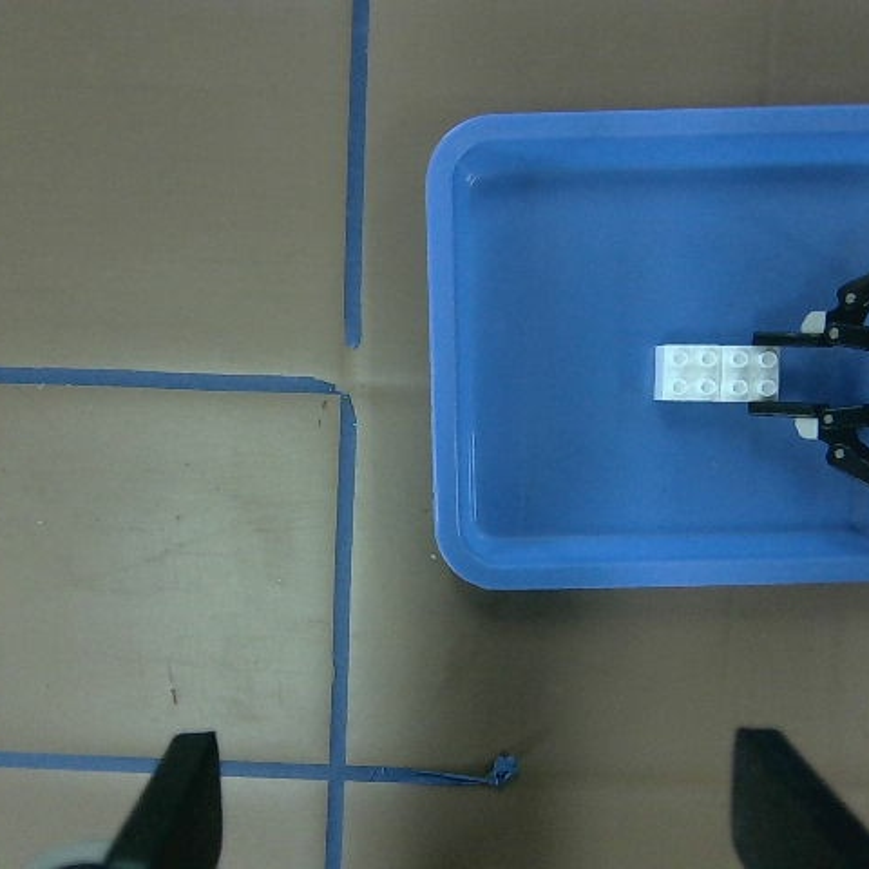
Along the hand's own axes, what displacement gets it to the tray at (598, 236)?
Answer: Right 3.7 inches; up 5.5 inches; forward 13.7 inches
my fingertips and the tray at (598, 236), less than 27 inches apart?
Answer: Yes
